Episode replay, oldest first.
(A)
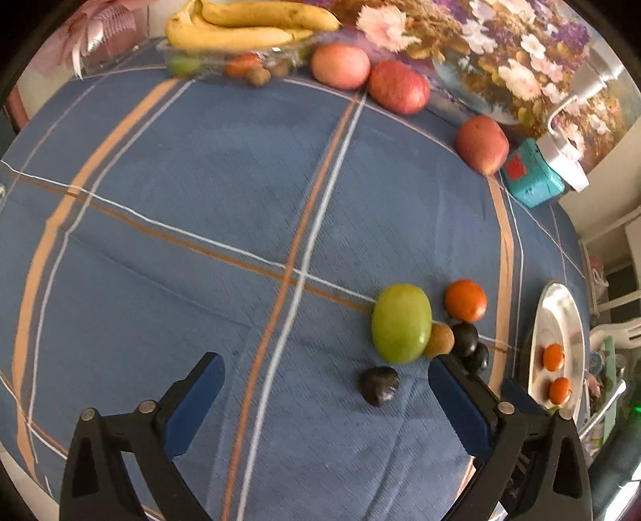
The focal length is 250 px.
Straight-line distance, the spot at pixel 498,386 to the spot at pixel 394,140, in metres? 0.272
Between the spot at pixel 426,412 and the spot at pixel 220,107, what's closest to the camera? spot at pixel 426,412
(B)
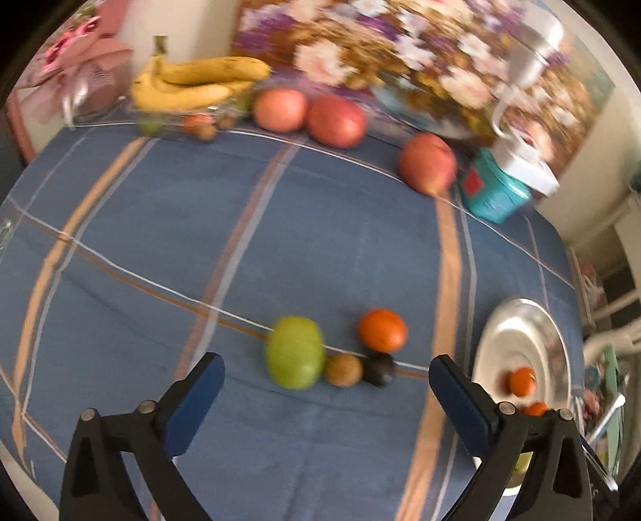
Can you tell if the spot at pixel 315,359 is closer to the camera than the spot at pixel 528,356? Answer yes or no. yes
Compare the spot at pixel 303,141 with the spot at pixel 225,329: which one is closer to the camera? spot at pixel 225,329
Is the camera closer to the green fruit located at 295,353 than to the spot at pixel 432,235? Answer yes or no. yes
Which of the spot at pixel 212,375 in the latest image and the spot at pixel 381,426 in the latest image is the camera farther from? spot at pixel 381,426 in the latest image
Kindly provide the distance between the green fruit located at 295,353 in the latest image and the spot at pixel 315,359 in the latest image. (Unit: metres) 0.014
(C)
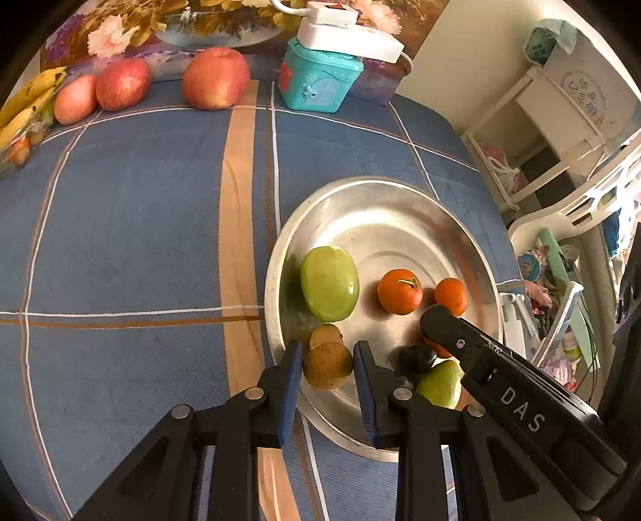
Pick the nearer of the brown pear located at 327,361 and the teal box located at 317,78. brown pear
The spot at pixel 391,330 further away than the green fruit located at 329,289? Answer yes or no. yes
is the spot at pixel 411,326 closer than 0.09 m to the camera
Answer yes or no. no
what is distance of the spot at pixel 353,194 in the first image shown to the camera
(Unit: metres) 0.189
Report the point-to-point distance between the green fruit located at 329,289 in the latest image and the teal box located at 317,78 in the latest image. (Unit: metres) 0.231
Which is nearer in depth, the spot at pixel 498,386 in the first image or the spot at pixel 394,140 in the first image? spot at pixel 498,386 in the first image
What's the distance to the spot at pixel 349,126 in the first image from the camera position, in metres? 0.211
